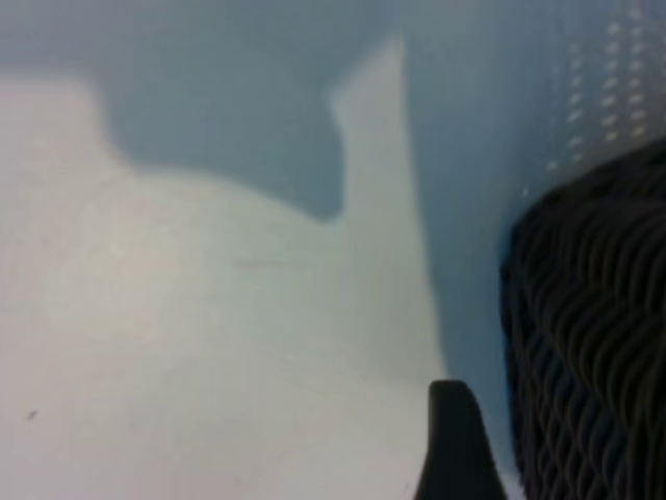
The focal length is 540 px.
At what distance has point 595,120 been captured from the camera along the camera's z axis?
0.174 meters

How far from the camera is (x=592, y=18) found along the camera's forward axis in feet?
0.511

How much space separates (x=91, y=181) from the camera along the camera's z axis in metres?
0.125

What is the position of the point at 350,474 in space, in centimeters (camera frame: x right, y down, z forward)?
(0.4, 9.3, 21.2)

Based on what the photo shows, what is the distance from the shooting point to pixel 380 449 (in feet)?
0.695

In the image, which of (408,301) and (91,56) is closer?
(91,56)

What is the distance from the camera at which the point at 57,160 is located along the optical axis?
120 mm

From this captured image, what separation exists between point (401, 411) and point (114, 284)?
11.9 cm

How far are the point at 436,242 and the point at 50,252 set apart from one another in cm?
11.0

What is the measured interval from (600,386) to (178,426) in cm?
12.5

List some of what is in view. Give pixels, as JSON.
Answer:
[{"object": "wicker wall", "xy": [593, 343]}]

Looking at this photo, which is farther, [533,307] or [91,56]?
[533,307]

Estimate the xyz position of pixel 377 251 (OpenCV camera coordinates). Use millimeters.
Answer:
(12, 5, 166)

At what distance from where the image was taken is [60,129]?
117 millimetres

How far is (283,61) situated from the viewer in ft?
0.422

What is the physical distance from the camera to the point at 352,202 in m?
0.155

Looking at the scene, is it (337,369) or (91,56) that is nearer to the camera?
(91,56)
